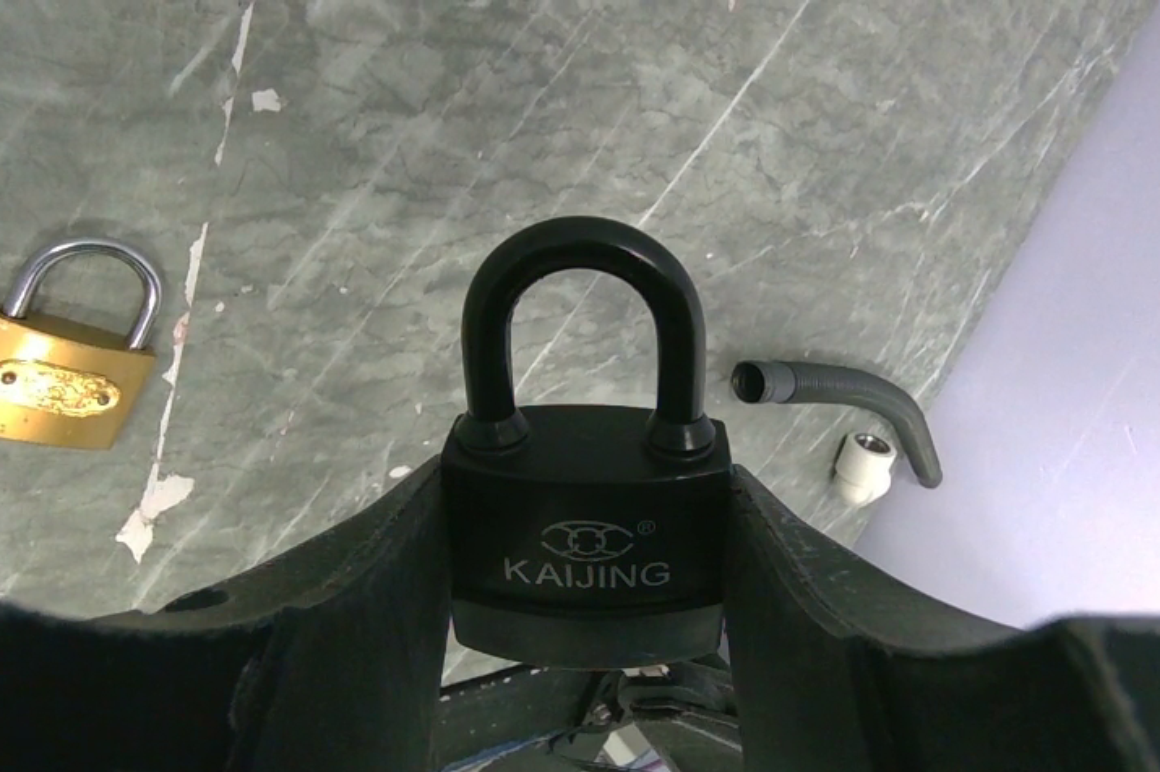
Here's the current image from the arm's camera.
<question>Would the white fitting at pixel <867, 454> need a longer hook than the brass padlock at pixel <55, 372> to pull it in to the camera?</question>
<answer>yes</answer>
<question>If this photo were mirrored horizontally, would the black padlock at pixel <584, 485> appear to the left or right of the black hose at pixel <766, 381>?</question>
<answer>right</answer>
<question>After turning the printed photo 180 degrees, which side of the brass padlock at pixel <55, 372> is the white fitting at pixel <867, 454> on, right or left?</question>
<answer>left</answer>
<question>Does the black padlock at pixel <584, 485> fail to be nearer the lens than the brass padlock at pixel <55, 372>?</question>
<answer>no</answer>
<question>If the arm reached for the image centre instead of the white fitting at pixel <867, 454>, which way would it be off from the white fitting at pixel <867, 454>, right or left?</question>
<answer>left</answer>
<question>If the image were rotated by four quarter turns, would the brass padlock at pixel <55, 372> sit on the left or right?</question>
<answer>left</answer>
